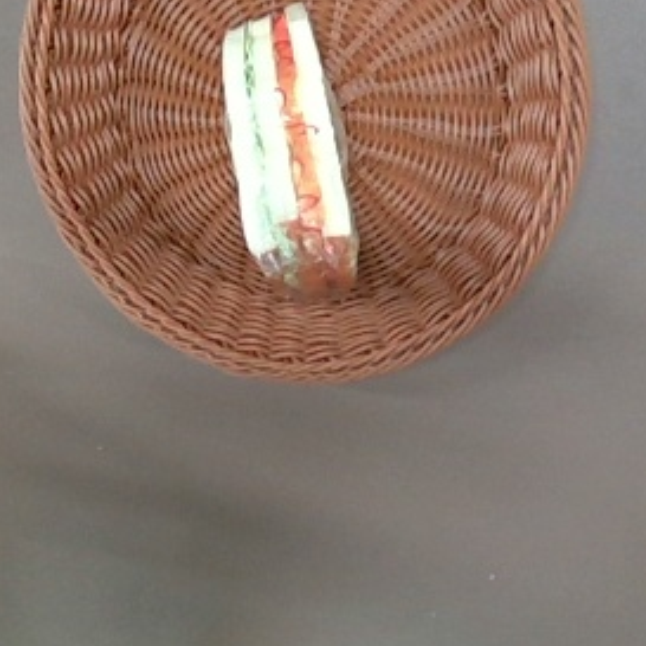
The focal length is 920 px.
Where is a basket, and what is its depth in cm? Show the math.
Position in the image: (491, 107)
Endpoints: (22, 102), (588, 102)
Span in pixels = 588 - 22 = 566 px
Physical span: about 29.1 cm
Distance = focal length * physical span / span in pixels = 920 * 29.1 / 566 = 47.3 cm
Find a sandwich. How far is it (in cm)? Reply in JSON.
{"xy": [292, 154], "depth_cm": 43.3}
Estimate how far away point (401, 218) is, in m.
0.526
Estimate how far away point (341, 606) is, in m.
0.639
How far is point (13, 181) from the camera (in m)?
0.551
